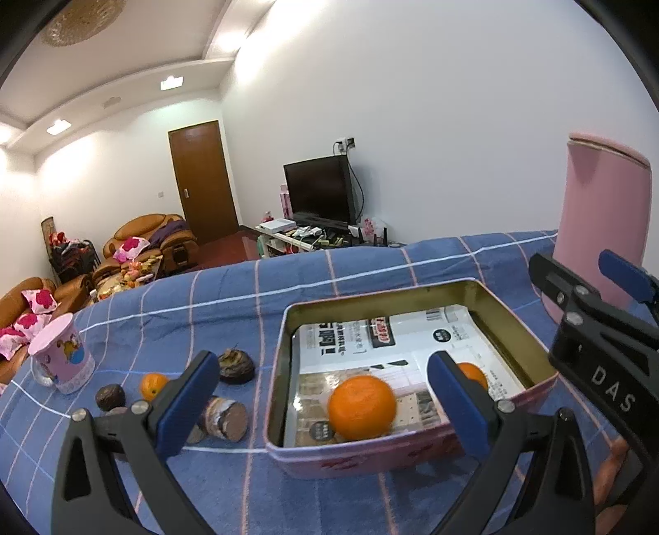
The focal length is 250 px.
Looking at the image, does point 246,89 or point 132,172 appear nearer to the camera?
point 246,89

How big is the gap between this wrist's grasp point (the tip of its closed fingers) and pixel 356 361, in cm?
10.8

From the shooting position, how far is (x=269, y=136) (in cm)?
235.9

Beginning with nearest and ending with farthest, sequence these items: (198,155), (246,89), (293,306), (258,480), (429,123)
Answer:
1. (258,480)
2. (293,306)
3. (429,123)
4. (246,89)
5. (198,155)

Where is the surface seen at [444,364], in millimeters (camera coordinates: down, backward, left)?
(34, -91, -50)

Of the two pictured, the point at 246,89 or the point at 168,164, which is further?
the point at 168,164

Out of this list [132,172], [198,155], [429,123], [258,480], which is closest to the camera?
[258,480]

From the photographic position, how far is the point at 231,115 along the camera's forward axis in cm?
310.5

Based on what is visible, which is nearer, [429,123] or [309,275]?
[309,275]

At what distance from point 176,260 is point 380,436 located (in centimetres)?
332.4

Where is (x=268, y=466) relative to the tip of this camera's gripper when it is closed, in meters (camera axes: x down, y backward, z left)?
(0.096, -0.010, 0.037)

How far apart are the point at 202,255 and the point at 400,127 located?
127.75 inches

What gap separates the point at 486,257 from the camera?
274 millimetres

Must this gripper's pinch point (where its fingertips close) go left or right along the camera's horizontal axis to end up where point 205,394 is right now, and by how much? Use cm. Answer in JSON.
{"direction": "left", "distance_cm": 4.7}

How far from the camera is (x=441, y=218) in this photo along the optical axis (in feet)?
3.78

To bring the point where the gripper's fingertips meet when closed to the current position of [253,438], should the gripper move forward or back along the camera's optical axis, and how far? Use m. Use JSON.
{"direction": "forward", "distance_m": 0.034}

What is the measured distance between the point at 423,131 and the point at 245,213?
3.40m

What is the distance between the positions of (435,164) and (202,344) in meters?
1.24

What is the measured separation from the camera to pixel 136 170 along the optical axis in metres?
2.96

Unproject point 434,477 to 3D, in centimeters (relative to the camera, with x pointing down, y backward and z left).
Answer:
(12.7, -11.4, -7.3)

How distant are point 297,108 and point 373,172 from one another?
103.8cm

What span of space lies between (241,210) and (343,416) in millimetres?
4391

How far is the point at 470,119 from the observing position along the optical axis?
2.602 feet

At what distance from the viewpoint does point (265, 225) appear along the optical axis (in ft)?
7.18

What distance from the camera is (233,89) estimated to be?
2.73 m

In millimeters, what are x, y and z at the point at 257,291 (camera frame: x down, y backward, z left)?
(12, -290, 76)

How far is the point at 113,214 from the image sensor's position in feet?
9.57
